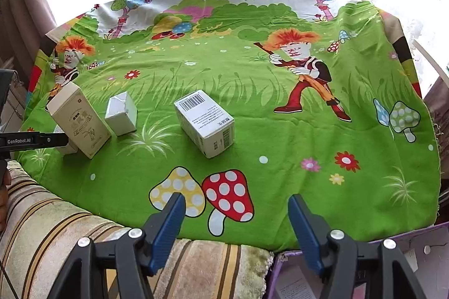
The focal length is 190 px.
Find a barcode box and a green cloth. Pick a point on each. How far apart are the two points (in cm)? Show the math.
Barcode box: at (209, 126), depth ≈ 19.5 cm
Green cloth: at (368, 174), depth ≈ 19.7 cm
Gap across the image ≈ 20.0 cm
Depth gap = 19.7 - 19.5 = 0.2 cm
Distance = sqrt(gap across the image^2 + depth gap^2) = sqrt(20.0^2 + 0.2^2) = 20.0 cm
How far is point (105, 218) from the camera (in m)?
0.17
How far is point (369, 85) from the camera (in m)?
0.25
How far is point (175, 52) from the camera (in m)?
0.37
